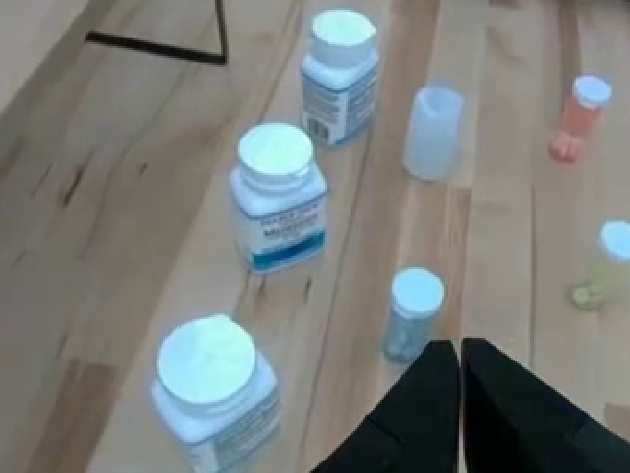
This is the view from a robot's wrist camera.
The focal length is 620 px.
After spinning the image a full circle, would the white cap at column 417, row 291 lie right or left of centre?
right
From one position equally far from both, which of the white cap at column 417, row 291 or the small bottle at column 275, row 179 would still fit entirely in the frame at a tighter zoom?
the white cap
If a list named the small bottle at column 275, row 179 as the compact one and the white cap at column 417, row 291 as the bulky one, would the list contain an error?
yes
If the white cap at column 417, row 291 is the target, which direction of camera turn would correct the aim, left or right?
right
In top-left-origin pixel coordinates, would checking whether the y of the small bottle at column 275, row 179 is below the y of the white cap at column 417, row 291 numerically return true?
yes
